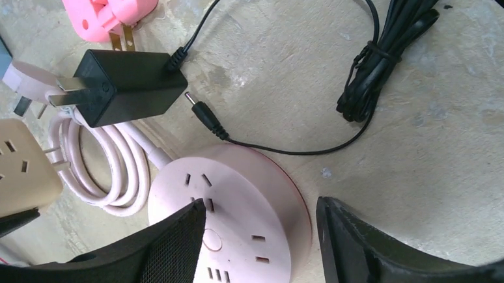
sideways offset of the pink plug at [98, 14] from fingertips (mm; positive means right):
-101
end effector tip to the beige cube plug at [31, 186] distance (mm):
140
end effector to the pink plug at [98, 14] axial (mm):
94
